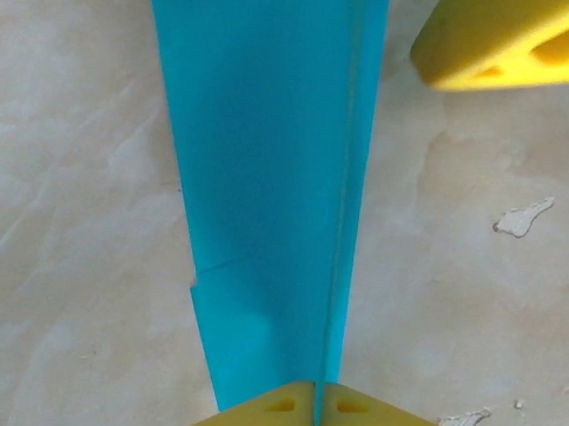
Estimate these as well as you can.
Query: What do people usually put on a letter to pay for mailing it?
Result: A postage stamp
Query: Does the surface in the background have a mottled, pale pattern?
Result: Yes, it does.
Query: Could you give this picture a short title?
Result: Folded teal piece at the fingertips
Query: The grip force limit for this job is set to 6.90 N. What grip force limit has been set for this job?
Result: The grip force limit is 6.90 N.
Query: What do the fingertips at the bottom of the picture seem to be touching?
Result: They seem to be pinching the fold of a teal, paper-like item.
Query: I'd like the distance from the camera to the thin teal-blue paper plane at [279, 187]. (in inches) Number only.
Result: 4.7
